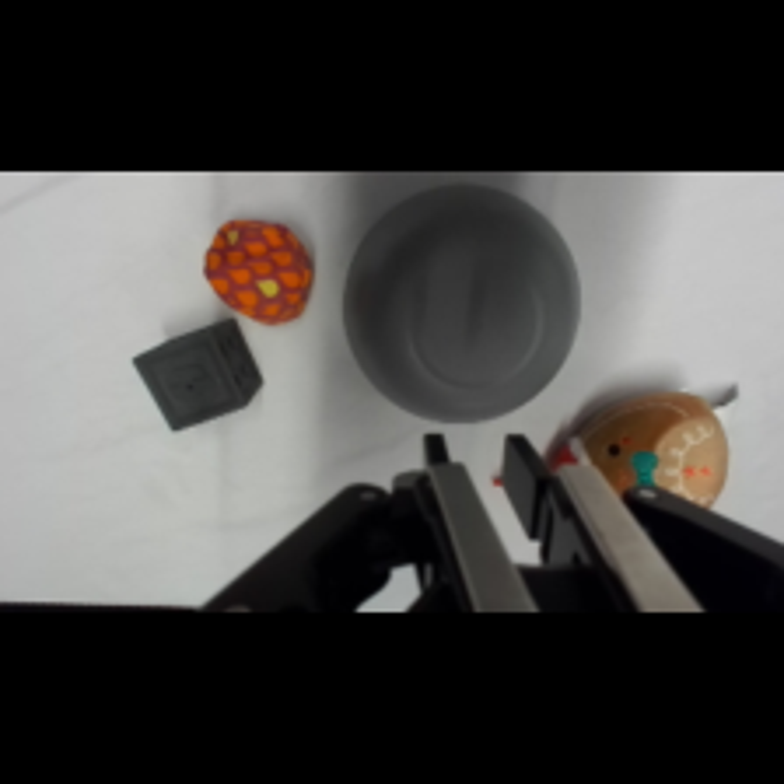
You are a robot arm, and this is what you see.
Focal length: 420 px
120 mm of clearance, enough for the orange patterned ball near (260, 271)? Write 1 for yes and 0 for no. 1
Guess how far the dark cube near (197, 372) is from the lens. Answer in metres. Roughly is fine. It's about 0.28 m away.
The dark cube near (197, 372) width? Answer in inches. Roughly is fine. Somewhere near 3 in.
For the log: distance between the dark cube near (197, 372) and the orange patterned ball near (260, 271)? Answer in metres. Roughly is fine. It comes to 0.08 m.
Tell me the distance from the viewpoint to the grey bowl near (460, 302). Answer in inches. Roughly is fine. Close to 10 in.
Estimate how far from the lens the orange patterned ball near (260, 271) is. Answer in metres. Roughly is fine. 0.27 m, roughly.
